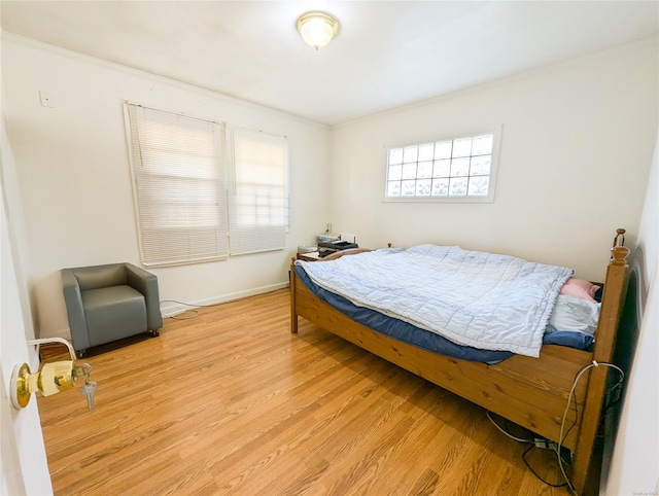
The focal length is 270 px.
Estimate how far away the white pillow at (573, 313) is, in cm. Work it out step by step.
Edge pixels: (551, 312), (598, 321)
True span: about 26.7 cm
Apparent span = sqrt((598 - 551)^2 + (321 - 312)^2) = 48 px
Depth = focal length * true span / apparent span = 270 * 26.7 / 48 = 150.2 cm
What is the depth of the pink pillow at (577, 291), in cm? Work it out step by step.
Edge pixels: (559, 292), (596, 301)
True span: about 27.9 cm
Apparent span = sqrt((596 - 559)^2 + (301 - 292)^2) = 38 px
Depth = focal length * true span / apparent span = 270 * 27.9 / 38 = 198.2 cm
